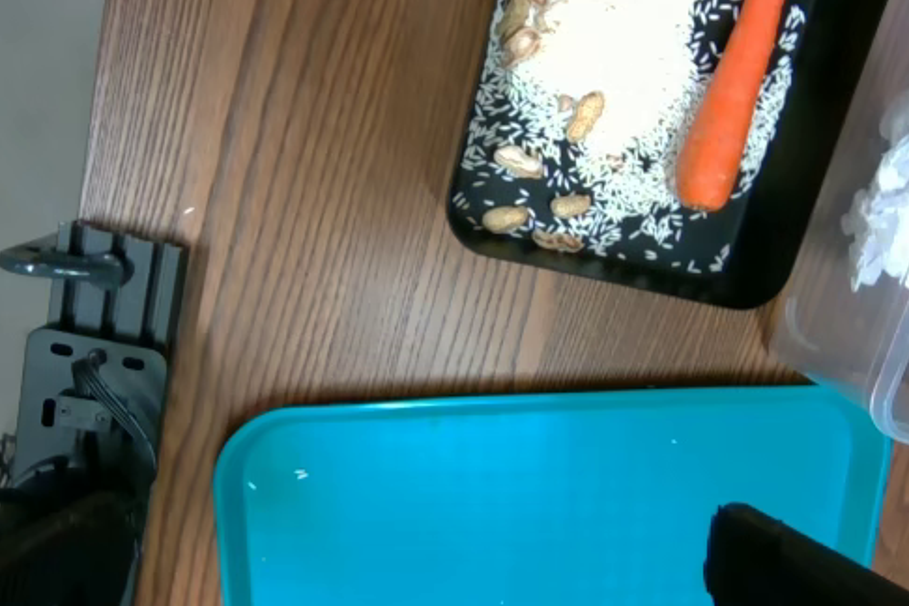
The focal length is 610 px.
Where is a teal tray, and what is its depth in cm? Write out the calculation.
Location: (476, 522)
Edges: (218, 529), (878, 512)
Size in the image = √((878 − 218)² + (529 − 512)²) = 660 px
True size ≈ 41.6 cm
Depth = focal length × true size ÷ size in the image = 610 × 41.6 ÷ 660 = 38.4 cm
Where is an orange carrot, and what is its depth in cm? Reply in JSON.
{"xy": [711, 154], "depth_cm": 31.0}
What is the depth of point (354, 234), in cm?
33.1
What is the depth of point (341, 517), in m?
0.37
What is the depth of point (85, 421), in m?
0.31
